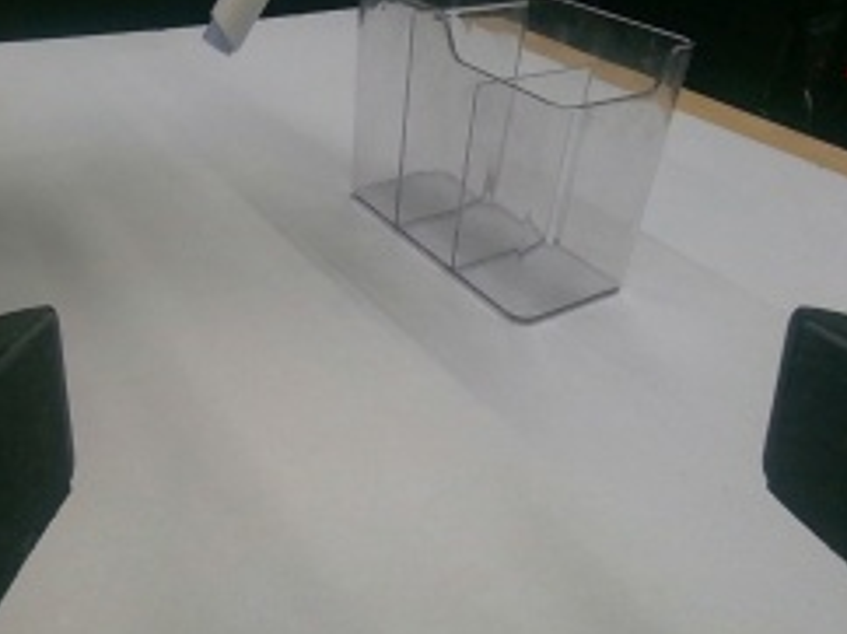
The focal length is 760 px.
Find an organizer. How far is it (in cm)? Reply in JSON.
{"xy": [516, 131], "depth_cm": 25.6}
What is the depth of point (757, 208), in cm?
38.2
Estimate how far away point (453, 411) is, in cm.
24.5
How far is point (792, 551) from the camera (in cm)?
20.4
